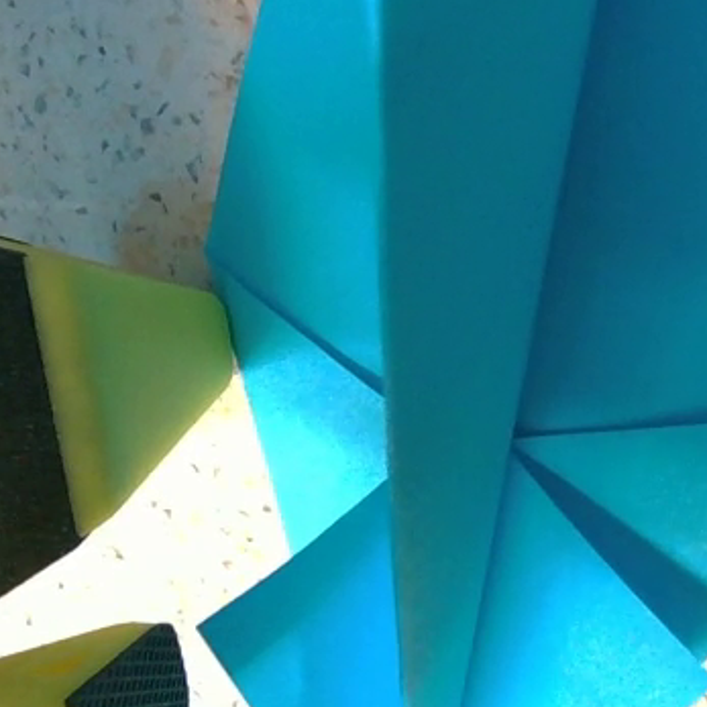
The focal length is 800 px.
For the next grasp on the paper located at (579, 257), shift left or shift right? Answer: right
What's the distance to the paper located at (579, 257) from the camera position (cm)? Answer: 9.7
